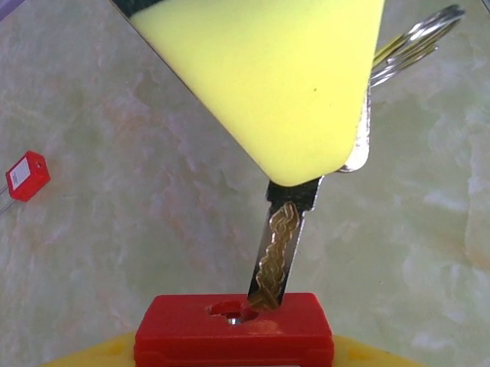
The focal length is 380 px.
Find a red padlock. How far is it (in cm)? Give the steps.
Position in the image: (28, 176)
Endpoints: (6, 172), (31, 197)
Size in pixels = sqrt((31 - 6)**2 + (197 - 172)**2) = 35 px
True size ~ 4.2 cm
Depth = focal length * true size / size in pixels = 380 * 4.2 / 35 = 45.6 cm
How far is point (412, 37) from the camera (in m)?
0.068
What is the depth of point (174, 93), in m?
0.377
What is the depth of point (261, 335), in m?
0.072
